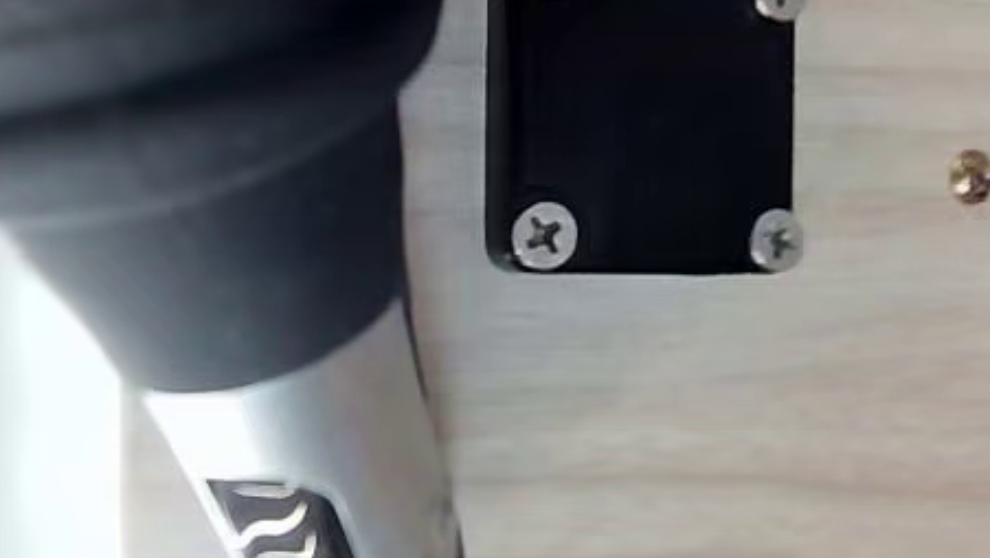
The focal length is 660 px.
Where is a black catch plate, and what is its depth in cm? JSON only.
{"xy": [639, 86], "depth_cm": 9.3}
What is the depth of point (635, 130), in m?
0.094
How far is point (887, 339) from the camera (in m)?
0.105
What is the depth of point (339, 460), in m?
0.075
